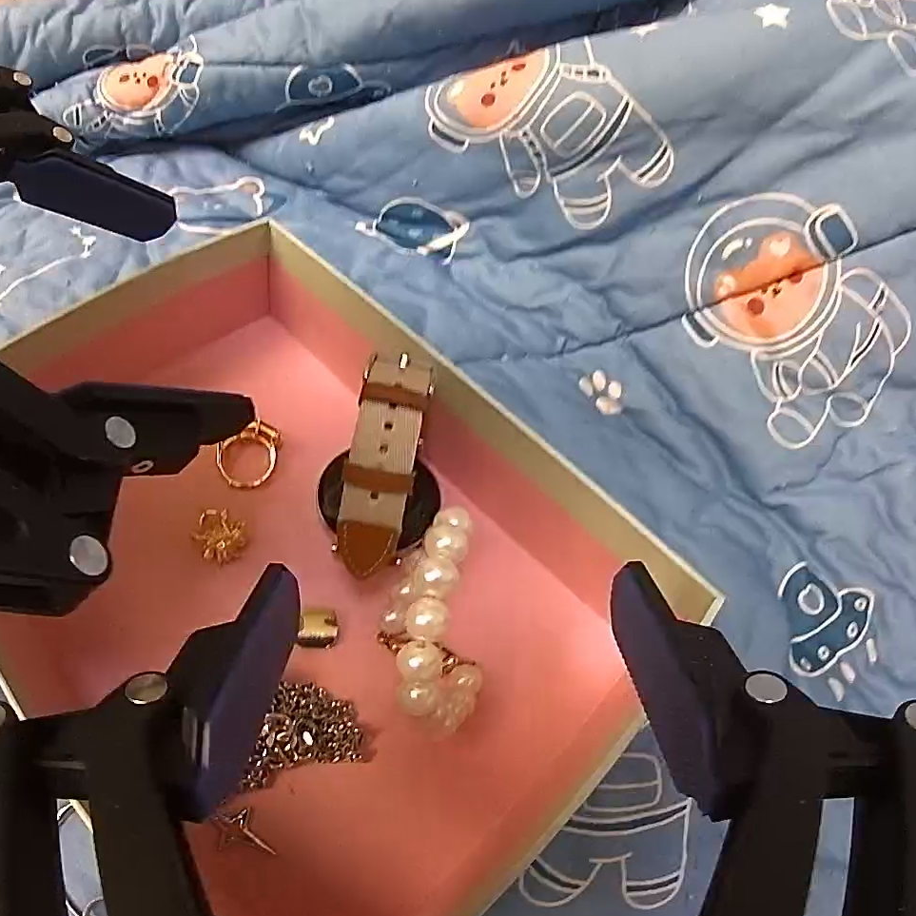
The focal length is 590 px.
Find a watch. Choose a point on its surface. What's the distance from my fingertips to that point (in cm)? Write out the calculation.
Where the fingertips would meet: pixel (457, 579), depth ≈ 12.9 cm
Watch: pixel (392, 431), depth ≈ 14.6 cm
Ahead = object depth − fingertip depth = 14.6 − 12.9 = 1.7 cm
Right of the fingertips ≈ -1.6 cm
Down from the fingertips ≈ -3.3 cm
Straight-line distance = √(ahead² + right² + down²) = √(1.7² + (-1.6)² + (-3.3)²) = 4.0 cm
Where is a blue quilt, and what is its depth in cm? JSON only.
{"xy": [739, 184], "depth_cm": 20.1}
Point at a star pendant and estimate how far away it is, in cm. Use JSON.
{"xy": [244, 830], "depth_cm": 12.1}
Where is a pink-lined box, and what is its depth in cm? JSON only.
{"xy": [454, 830], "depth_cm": 13.3}
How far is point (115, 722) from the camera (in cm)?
6.4
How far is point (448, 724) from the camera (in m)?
0.151
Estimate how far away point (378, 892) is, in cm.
11.8
